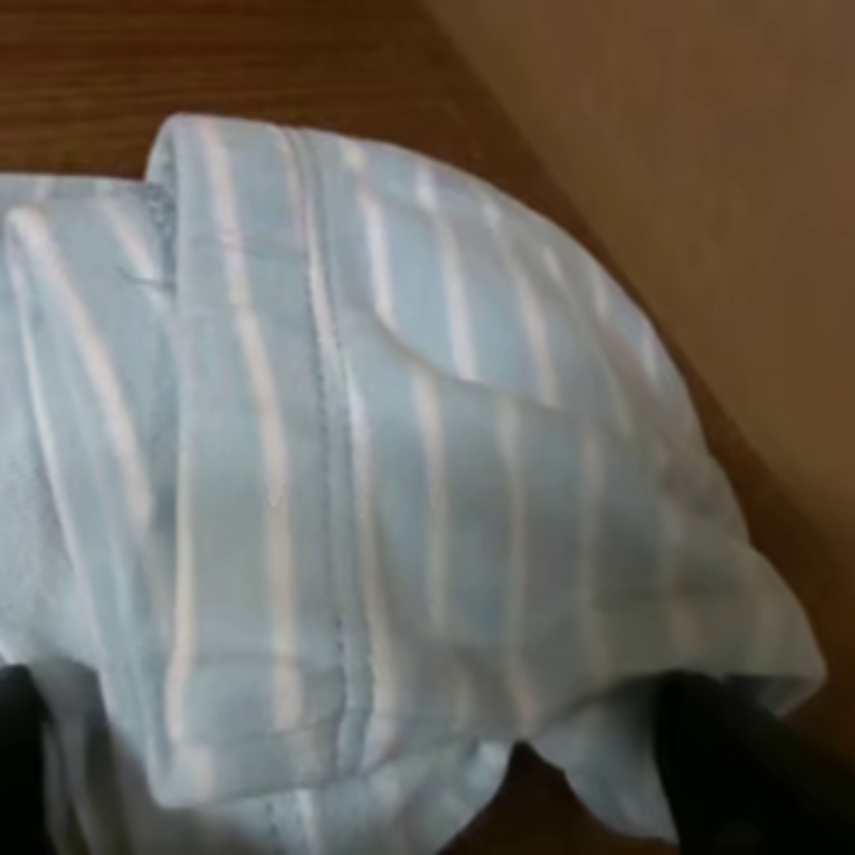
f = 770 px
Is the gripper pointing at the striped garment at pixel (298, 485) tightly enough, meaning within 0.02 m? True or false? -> false
